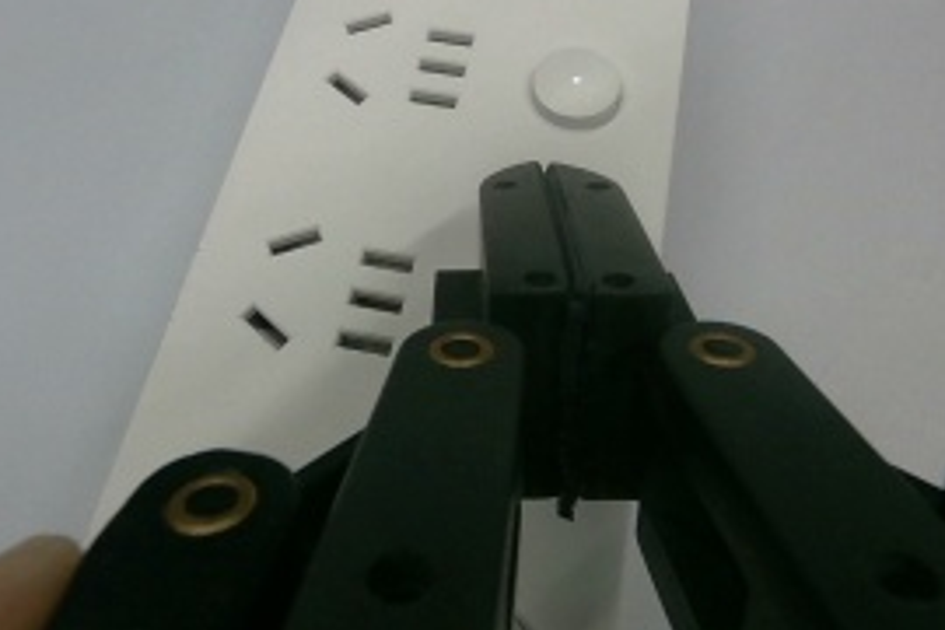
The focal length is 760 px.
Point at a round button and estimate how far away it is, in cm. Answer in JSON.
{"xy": [579, 89], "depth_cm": 12.0}
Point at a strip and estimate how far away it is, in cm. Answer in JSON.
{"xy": [327, 166], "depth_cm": 11.7}
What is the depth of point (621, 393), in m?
0.080
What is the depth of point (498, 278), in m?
0.081
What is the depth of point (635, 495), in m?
0.083
